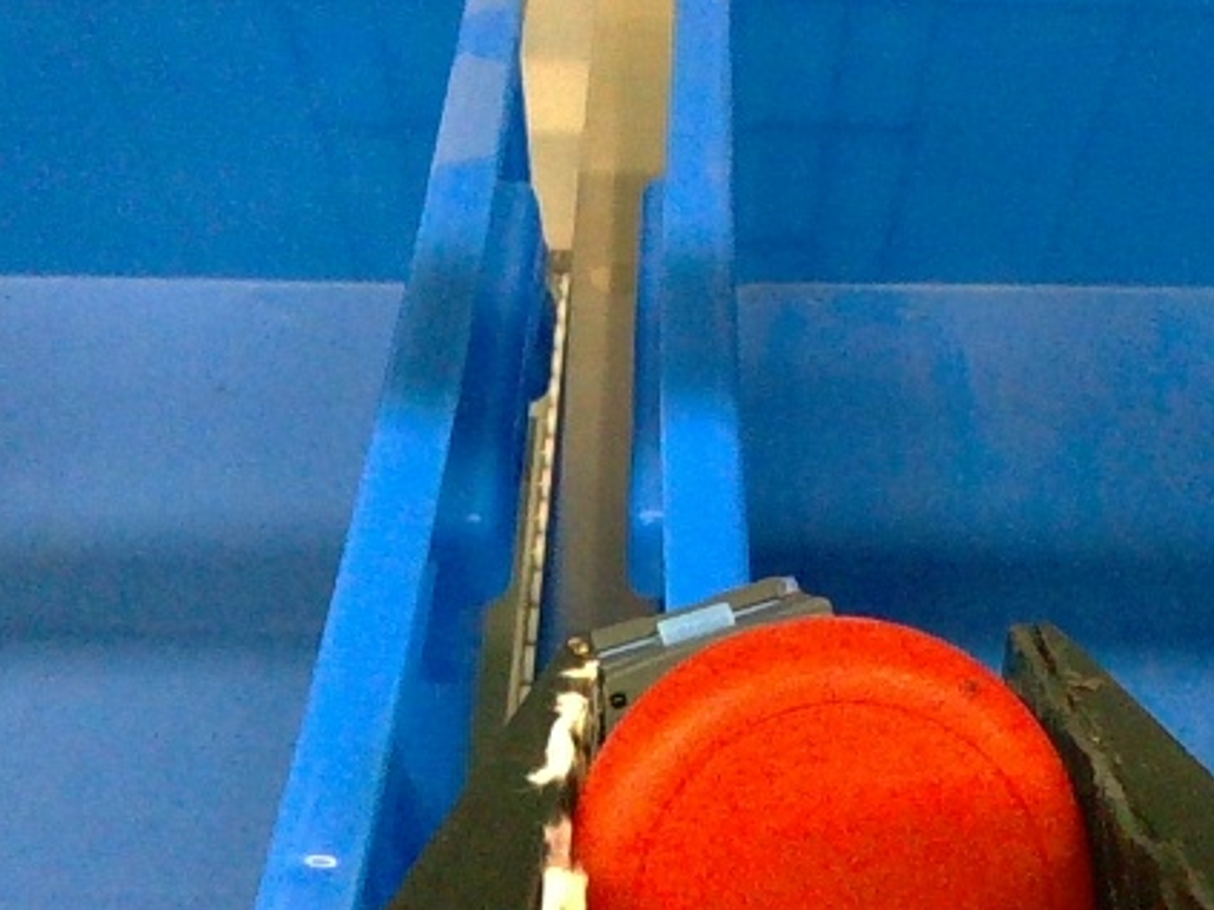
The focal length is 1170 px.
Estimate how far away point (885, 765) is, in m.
0.078
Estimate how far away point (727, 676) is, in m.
0.080
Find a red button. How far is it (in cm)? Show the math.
Position in the image: (830, 859)
Endpoints: (575, 843), (1086, 843)
Size in pixels = 1086 - 575 = 511 px
Actual size ≈ 3.5 cm
Distance = focal length * actual size / size in pixels = 1170 * 3.5 / 511 = 8.0 cm
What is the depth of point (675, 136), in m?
0.280
